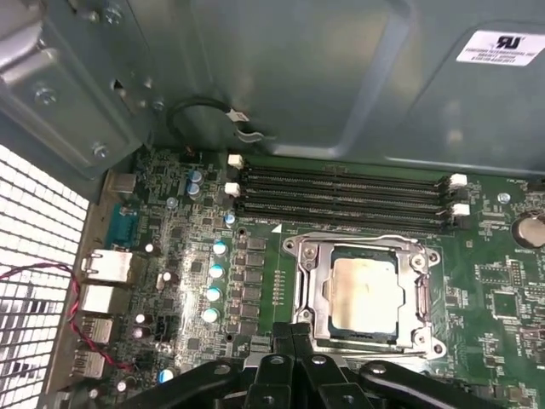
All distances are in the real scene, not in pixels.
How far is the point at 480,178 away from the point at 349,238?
10.7 cm

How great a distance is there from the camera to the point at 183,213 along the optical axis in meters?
0.227

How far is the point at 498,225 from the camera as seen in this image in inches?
8.93

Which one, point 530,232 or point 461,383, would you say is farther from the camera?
point 530,232

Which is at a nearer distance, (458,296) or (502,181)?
(458,296)

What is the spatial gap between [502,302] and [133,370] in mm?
226

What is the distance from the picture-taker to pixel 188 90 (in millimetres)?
182

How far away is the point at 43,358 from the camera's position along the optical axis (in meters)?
0.161

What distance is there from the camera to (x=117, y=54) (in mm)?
147

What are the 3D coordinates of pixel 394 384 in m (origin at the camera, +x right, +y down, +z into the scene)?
(0.038, 0.053, 0.101)

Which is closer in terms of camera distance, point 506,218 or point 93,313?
point 93,313

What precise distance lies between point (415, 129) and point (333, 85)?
0.061 m

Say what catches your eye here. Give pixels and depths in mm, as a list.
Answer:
- cpu cover (316, 295): 206 mm

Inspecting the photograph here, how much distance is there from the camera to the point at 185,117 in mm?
202

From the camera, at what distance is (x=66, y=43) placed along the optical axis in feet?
0.392

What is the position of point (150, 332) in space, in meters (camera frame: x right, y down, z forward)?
(-0.071, 0.074, 0.200)

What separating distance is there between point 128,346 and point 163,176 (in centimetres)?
11.0

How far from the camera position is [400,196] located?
0.754 ft
